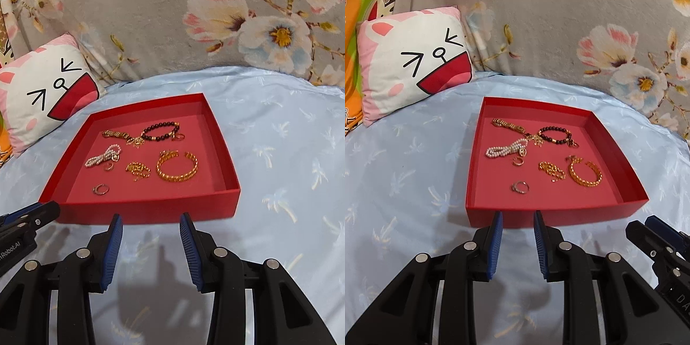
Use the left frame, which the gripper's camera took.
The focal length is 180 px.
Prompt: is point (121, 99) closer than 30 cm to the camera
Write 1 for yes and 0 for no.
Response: 0

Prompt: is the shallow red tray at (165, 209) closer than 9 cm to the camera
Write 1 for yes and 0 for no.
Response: 0

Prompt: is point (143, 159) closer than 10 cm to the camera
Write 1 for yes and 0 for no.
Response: 0

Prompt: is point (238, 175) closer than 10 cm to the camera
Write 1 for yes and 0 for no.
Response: 0

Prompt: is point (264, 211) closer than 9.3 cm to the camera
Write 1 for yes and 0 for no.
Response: 0

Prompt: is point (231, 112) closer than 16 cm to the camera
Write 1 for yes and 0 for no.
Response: 0

